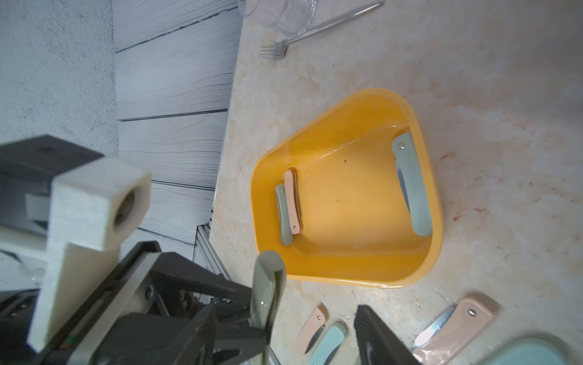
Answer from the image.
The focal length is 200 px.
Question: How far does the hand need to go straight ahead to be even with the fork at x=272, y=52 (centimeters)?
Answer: 38.7 cm or so.

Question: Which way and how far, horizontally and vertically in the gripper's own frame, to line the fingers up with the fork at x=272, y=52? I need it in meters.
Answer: It's 0.033 m left and 0.137 m up in the gripper's frame.

